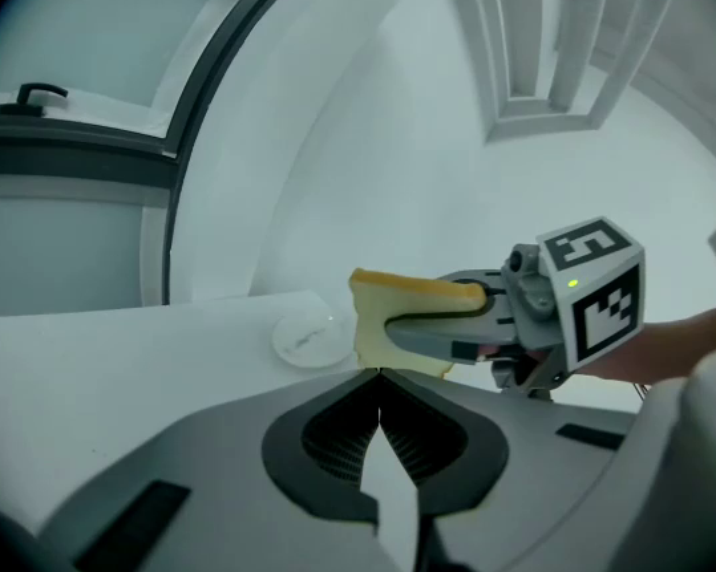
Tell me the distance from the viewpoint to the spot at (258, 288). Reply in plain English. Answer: It's about 419 millimeters away.
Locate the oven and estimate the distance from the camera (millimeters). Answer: This photo doesn't show any oven.
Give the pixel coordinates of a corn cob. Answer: I can't answer that: there isn't a corn cob in the photo.
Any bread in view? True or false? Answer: True
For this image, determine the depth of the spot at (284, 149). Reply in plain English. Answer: It's 242 millimeters away.
